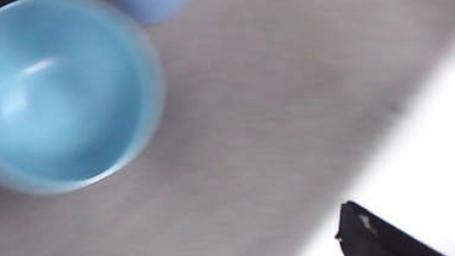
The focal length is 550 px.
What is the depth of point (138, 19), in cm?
39.8
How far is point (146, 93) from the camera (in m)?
0.335
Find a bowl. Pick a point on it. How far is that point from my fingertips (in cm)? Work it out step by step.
Where the fingertips would meet: at (163, 221), depth ≈ 12.3 cm
Bowl: at (51, 86), depth ≈ 37.5 cm
Forward = object depth - fingertip depth = 37.5 - 12.3 = 25.2 cm
Right of the fingertips ≈ -7.5 cm
Down from the fingertips ≈ -3.2 cm
Distance = sqrt(forward^2 + right^2 + down^2) = sqrt(25.2^2 + (-7.5)^2 + (-3.2)^2) = 26.5 cm
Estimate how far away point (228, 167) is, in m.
0.382
